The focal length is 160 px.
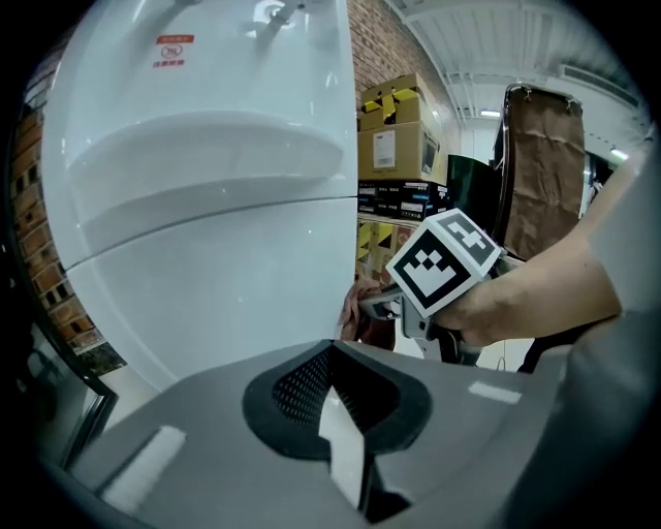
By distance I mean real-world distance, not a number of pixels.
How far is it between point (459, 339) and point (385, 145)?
0.700m

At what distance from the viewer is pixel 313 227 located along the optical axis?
0.518ft

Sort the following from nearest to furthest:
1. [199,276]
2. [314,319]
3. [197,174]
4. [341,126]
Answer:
[197,174], [199,276], [341,126], [314,319]

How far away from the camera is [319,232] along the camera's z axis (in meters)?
0.166

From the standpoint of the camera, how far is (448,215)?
4.67 inches

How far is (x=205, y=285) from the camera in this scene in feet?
0.321

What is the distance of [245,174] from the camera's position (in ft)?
0.303

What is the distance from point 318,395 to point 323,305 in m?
0.125

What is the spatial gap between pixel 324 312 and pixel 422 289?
13.4 centimetres

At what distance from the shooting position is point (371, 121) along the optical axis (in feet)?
1.742

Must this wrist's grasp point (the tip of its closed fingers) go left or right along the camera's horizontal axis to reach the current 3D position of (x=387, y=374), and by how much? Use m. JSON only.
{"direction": "right", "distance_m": 0.019}

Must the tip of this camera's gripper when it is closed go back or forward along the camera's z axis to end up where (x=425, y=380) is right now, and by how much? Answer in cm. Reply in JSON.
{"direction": "back", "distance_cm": 5.7}

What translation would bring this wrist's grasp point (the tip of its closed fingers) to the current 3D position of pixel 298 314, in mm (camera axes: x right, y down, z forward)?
(-43, 6, 66)

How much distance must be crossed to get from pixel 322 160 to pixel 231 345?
0.653 ft

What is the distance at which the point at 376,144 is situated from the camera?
551 mm

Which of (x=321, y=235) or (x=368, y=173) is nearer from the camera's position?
(x=321, y=235)

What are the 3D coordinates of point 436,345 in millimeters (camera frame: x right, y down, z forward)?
(120, 91, 142)

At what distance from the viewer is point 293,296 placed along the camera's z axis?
0.535ft

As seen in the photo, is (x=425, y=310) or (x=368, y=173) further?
(x=368, y=173)

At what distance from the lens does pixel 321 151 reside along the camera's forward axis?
0.433ft

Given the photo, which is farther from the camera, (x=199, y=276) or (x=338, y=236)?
(x=338, y=236)

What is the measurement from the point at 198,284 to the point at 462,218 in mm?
232

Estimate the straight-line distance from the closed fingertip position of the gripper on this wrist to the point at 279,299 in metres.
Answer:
0.073

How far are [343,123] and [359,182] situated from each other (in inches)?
24.98

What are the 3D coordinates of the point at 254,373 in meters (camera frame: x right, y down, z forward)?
(-0.035, 0.052, 0.061)

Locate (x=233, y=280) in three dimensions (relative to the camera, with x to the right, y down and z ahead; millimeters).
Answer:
(-76, 13, 113)

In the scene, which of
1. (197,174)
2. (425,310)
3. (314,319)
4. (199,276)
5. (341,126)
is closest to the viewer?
(197,174)
